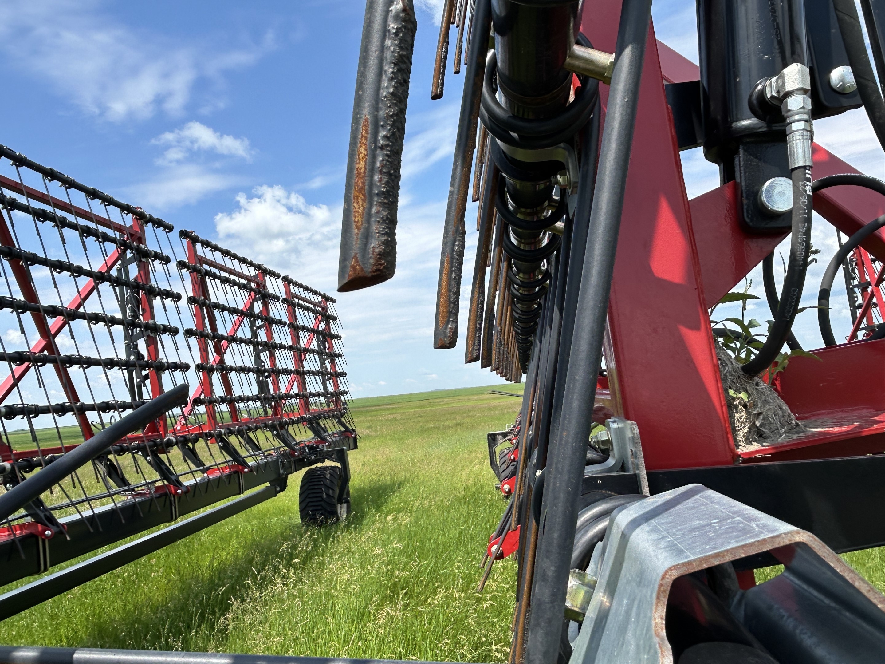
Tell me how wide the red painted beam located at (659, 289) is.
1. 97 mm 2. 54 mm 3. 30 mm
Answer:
1. 97 mm
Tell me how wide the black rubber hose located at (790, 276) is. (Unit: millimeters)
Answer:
19 mm
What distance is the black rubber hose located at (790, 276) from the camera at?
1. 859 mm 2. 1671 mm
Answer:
1. 859 mm
